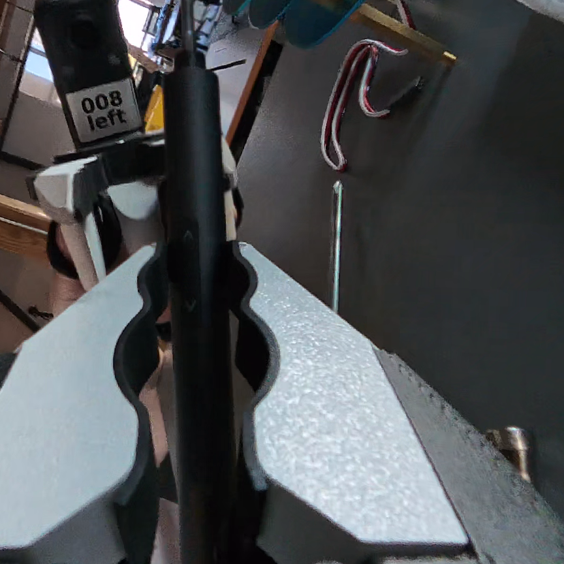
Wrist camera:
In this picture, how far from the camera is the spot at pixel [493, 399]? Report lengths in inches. 5.4
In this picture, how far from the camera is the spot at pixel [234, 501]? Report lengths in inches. 5.6
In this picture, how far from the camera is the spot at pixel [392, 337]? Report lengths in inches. 7.0
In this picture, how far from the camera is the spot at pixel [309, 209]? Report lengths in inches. 10.4
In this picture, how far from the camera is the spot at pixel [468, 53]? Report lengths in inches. 7.5
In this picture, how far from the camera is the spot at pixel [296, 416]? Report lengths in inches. 3.2
